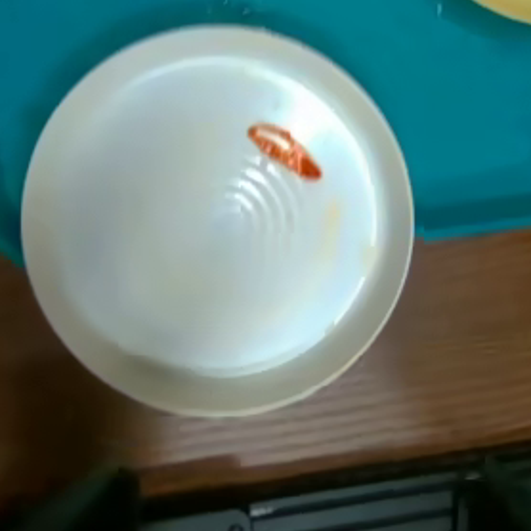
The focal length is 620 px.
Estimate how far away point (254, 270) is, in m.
0.326
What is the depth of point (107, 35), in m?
0.288
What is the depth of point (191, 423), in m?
0.360
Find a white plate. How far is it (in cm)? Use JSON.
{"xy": [216, 214], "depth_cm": 31.7}
